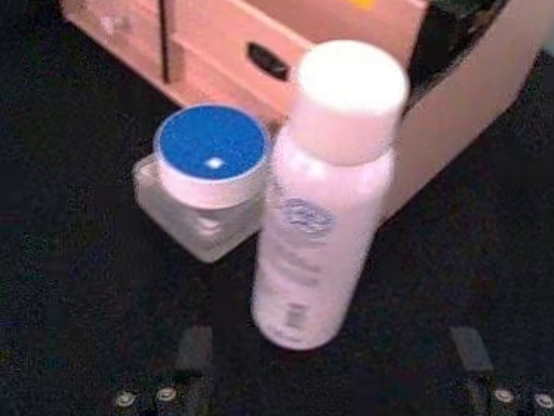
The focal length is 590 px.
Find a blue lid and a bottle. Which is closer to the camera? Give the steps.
Blue lid: pixel (212, 142), depth ≈ 27.3 cm
Bottle: pixel (334, 157), depth ≈ 18.2 cm
Compare the depths: 18.2 < 27.3
Answer: bottle
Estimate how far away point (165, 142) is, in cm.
26.9
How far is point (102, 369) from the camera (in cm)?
25.0
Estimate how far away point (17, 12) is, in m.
0.417
